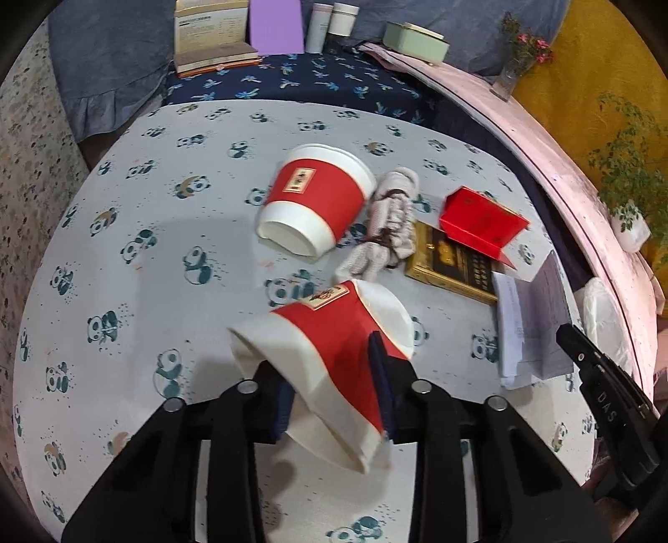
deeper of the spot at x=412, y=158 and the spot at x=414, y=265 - the spot at x=412, y=158
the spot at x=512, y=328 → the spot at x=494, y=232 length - 103 mm
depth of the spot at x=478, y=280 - 202 mm
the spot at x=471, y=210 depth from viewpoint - 222 mm
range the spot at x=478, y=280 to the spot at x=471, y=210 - 71 mm
